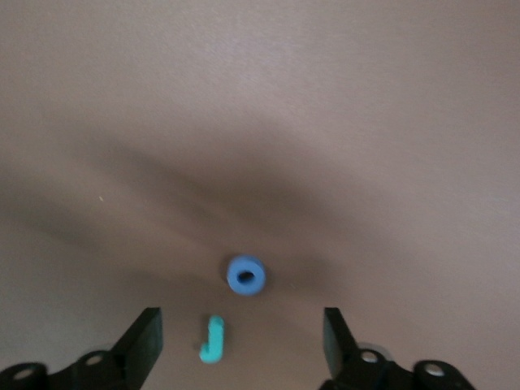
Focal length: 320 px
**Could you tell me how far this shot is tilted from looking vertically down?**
16 deg.

